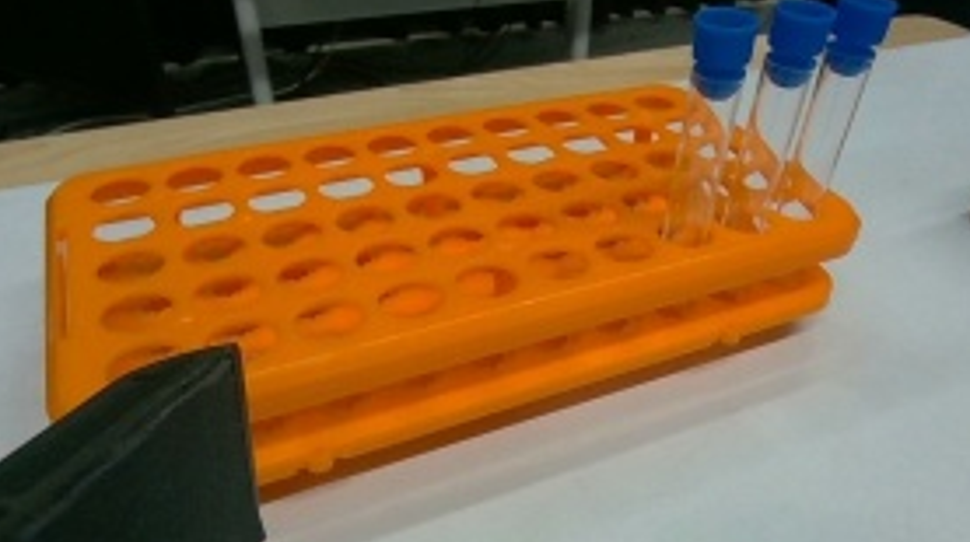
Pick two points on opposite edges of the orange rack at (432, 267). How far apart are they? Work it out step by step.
Physical span ≈ 24.0 cm
Opposite edges: (51, 348), (857, 221)
Span in pixels = √((857 - 51)² + (348 - 221)²) = 816 px
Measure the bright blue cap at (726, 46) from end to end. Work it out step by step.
Physical span ≈ 1.9 cm
Opposite edges: (726, 8), (726, 78)
Span in pixels = 78 - 8 = 70 px
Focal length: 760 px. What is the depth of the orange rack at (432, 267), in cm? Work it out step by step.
Depth = focal length · physical span / span in pixels = 760 · 24.0 / 816 = 22.4 cm
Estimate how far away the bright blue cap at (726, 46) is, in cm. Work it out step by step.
Depth = focal length · physical span / span in pixels = 760 · 1.9 / 70 = 20.6 cm
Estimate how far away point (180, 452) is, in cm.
7.1
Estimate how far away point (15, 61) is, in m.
1.605
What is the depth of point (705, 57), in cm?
19.6
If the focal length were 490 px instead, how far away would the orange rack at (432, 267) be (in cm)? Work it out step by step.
Depth = focal length · physical span / span in pixels = 490 · 24.0 / 816 = 14.4 cm
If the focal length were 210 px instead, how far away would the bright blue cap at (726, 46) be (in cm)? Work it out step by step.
Depth = focal length · physical span / span in pixels = 210 · 1.9 / 70 = 5.7 cm
